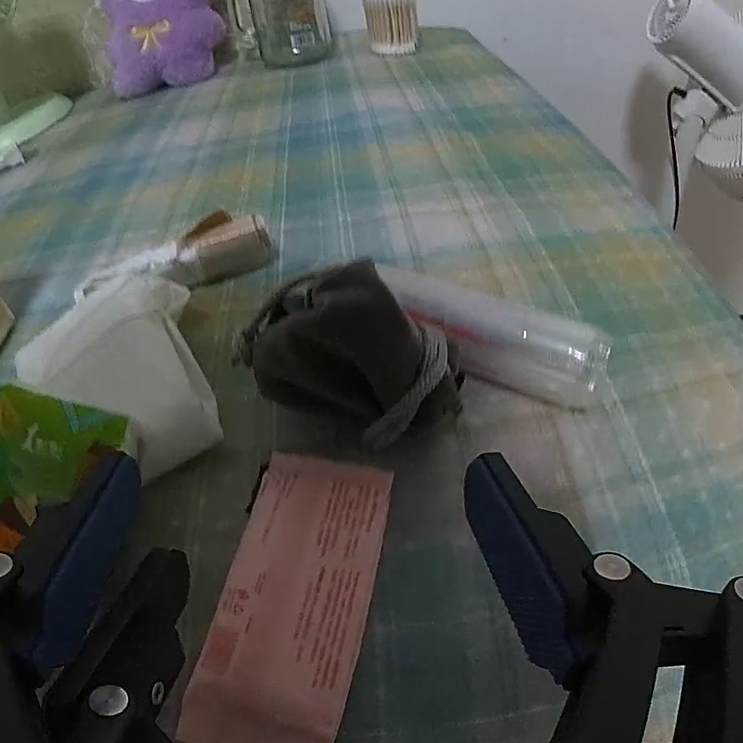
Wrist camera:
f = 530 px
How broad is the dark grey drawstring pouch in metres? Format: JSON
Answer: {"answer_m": 0.060}
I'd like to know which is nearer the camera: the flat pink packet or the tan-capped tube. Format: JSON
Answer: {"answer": "flat pink packet"}
